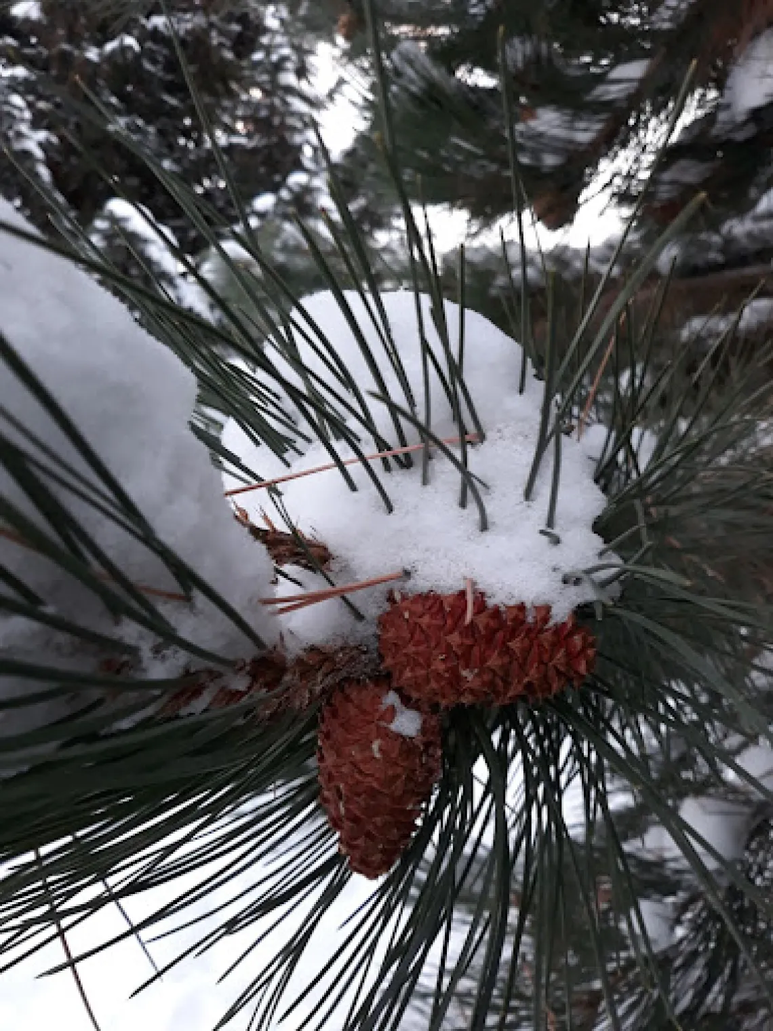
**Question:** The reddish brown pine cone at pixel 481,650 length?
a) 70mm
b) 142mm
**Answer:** a

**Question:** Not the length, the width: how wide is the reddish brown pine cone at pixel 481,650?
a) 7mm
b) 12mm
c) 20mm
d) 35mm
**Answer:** d

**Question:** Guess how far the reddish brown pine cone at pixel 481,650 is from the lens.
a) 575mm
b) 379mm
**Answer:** b

